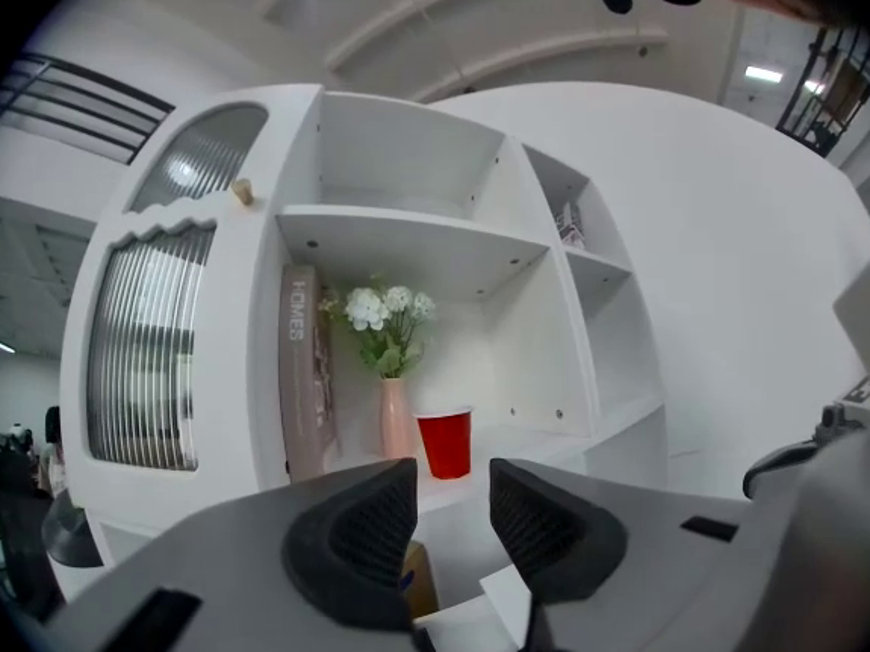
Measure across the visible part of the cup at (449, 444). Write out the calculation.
True size ≈ 5.5 cm
Edge pixels: (423, 449), (471, 441)
Apparent size = √((471 - 423)² + (449 - 441)²) = 49 px
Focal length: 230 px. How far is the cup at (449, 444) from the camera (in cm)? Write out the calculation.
Depth = focal length · true size / apparent size = 230 · 5.5 / 49 = 25.8 cm
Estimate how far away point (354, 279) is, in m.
0.36
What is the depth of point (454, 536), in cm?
53.3
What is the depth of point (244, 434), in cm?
13.9
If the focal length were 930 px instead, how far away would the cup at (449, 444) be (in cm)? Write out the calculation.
Depth = focal length · true size / apparent size = 930 · 5.5 / 49 = 104.4 cm
